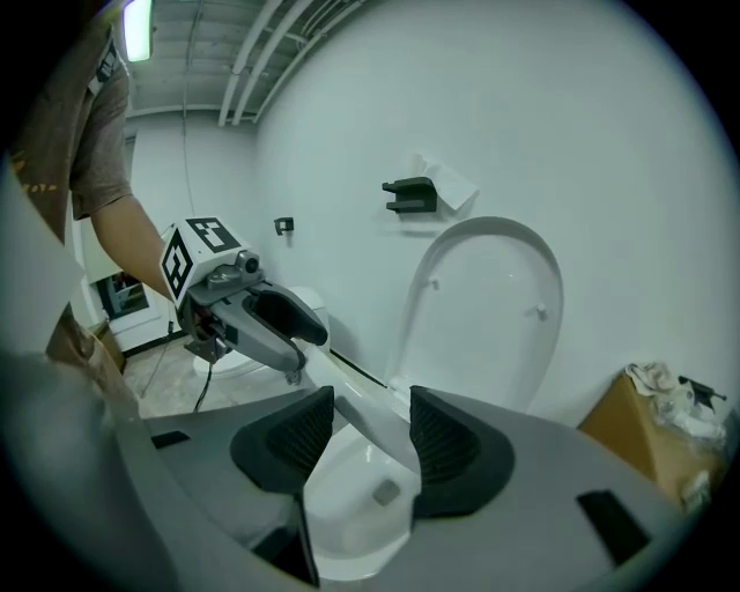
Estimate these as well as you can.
How far back from the lens is the point at (295, 191)? Answer in a sentence. Along the camera's viewing axis, the point at (295, 191) is 114.3 centimeters out.
Give me the direct distance from the point at (372, 224) to the point at (428, 139). Answer in a sentence. The point at (428, 139) lies at a distance from the point at (372, 224) of about 40.6 centimeters.
Please compute the straight-line distance between the point at (289, 305) and the point at (333, 276). Answer in a sentence. The point at (289, 305) and the point at (333, 276) are 86.7 centimeters apart.
Check the photo: how much farther is the point at (428, 139) than the point at (289, 305)? Answer in a sentence. Taking the point at (289, 305) as the reference, the point at (428, 139) is farther away by 26.0 centimeters.
